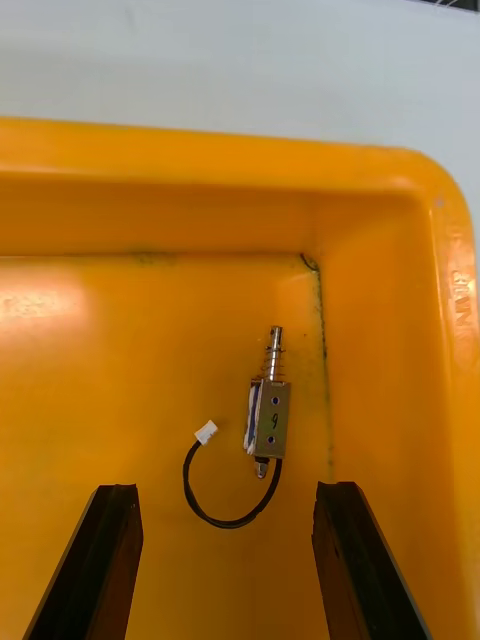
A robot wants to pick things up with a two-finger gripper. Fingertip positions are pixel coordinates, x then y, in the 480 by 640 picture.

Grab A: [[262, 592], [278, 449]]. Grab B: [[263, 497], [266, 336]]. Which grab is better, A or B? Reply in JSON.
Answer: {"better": "B", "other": "finger_hits_object"}

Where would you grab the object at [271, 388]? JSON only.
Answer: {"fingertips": [[260, 336], [265, 496]]}

